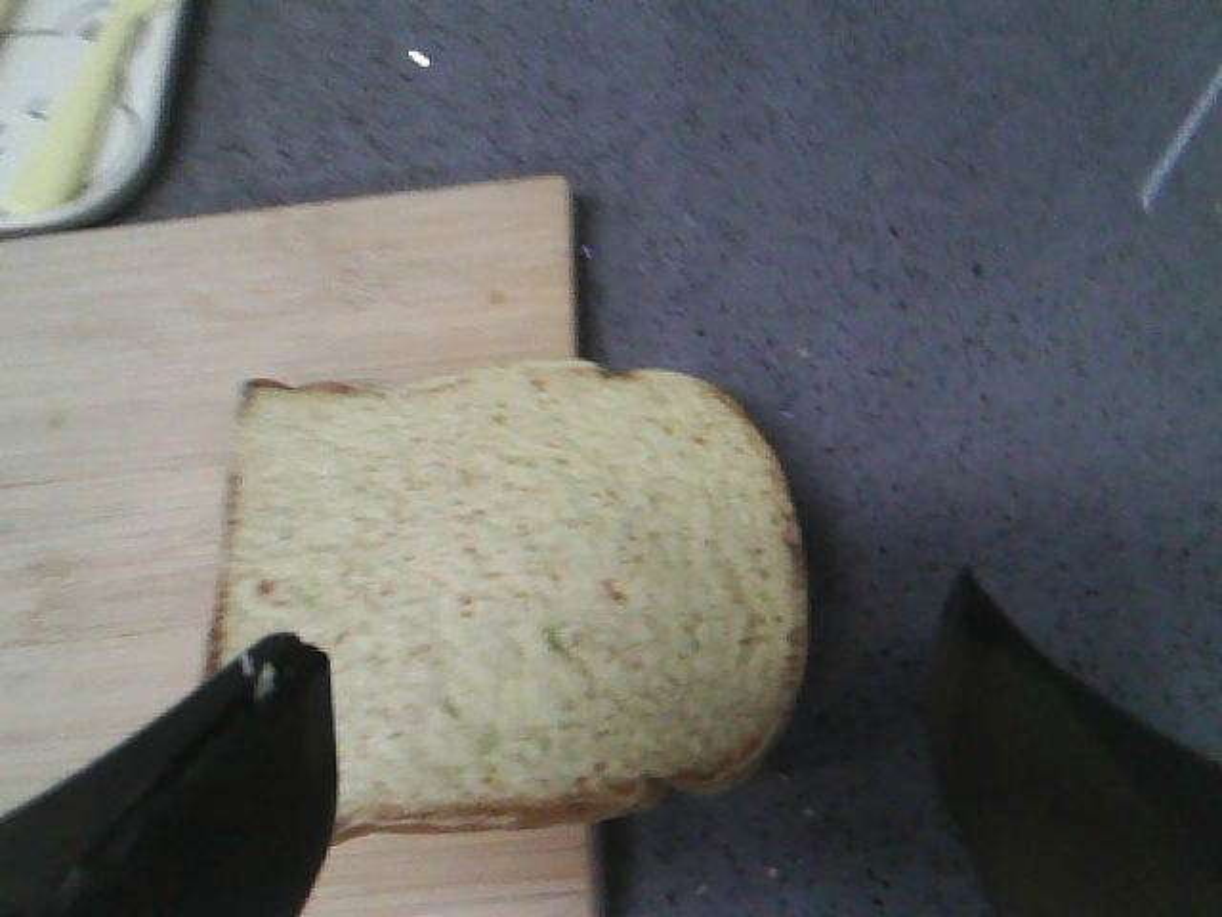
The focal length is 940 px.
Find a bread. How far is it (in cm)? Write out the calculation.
Position in the image: (537, 558)
Opposite edges: (217, 611), (803, 580)
Apparent size = sqrt((803 - 217)^2 + (611 - 580)^2) = 587 px
Physical size ≈ 14.4 cm
Distance = focal length * physical size / apparent size = 940 * 14.4 / 587 = 23.1 cm
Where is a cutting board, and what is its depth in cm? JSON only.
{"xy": [134, 329], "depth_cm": 28.4}
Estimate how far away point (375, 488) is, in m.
0.24
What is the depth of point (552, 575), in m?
0.23
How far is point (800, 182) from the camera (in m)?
0.30
